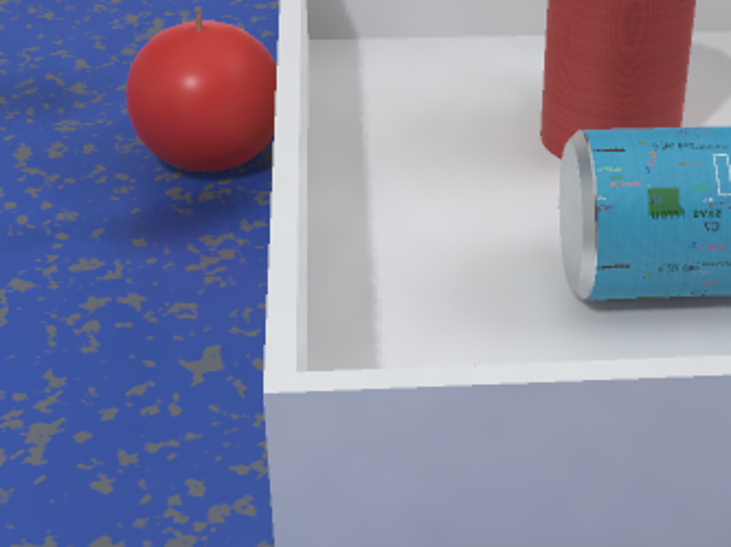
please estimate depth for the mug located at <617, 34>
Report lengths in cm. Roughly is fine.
From where the picture was taken, the mug located at <617, 34> is about 62cm away.
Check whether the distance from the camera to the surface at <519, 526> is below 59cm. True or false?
true
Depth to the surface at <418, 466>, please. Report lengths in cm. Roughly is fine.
The distance from the camera to the surface at <418, 466> is 43cm.
